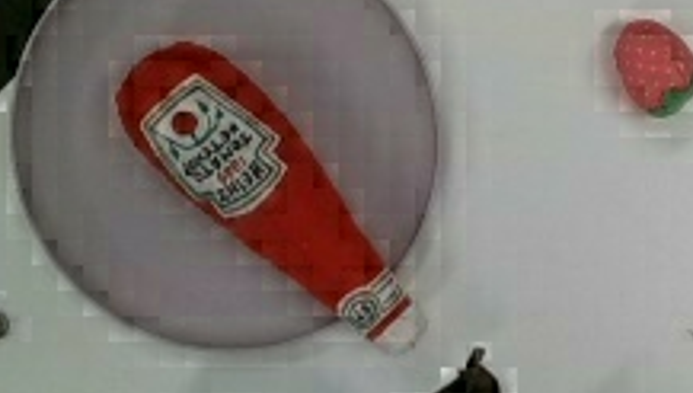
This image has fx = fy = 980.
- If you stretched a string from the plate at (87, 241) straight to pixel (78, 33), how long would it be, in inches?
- The distance is about 4.6 inches.
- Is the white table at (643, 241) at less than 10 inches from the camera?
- Nope.
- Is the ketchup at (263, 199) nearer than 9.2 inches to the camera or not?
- Nope.
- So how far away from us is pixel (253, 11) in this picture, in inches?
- 22.4 inches, roughly.
